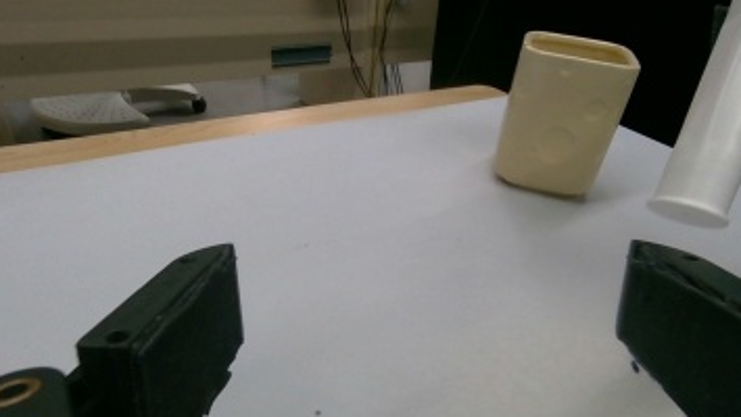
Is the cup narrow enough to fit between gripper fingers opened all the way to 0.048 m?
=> no
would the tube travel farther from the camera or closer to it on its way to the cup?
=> farther
